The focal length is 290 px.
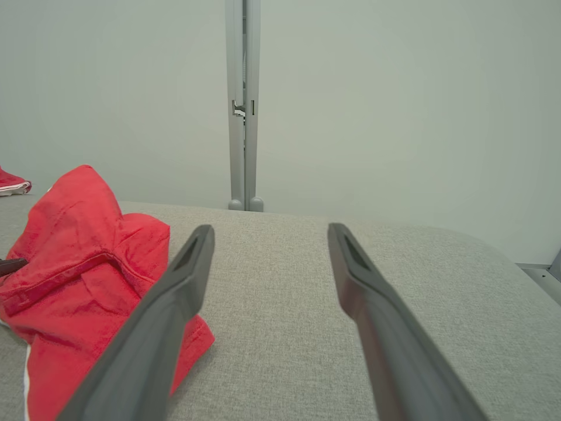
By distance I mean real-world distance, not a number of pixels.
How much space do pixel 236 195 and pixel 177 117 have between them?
0.245 meters

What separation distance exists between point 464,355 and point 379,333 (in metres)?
0.241

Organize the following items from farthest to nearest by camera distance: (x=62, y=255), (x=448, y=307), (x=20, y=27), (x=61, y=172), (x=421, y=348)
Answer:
1. (x=61, y=172)
2. (x=20, y=27)
3. (x=448, y=307)
4. (x=62, y=255)
5. (x=421, y=348)

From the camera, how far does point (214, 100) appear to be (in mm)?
664

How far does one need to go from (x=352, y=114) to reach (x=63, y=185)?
0.601 meters

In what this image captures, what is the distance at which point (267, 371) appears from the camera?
217mm

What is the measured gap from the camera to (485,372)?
0.769ft

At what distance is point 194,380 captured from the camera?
203 mm

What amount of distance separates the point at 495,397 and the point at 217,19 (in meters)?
0.724

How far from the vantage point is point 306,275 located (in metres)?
0.318

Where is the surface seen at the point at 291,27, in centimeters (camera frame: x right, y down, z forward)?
(2.4, -39.2, 60.7)

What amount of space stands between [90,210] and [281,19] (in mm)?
567

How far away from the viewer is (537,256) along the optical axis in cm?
86.9

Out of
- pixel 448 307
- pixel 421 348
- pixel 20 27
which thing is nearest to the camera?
pixel 421 348

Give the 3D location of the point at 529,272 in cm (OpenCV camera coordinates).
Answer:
(76.5, 19.0, 91.2)

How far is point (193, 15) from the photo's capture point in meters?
0.586

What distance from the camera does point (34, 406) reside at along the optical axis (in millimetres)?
165

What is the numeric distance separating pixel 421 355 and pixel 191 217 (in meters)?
0.395

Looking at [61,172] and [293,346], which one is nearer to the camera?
[293,346]

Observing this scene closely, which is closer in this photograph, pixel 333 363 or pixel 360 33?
pixel 333 363

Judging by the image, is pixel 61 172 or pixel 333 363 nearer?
pixel 333 363

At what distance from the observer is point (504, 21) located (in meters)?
0.599

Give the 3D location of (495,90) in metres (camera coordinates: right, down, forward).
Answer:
(0.484, -0.269, 0.661)
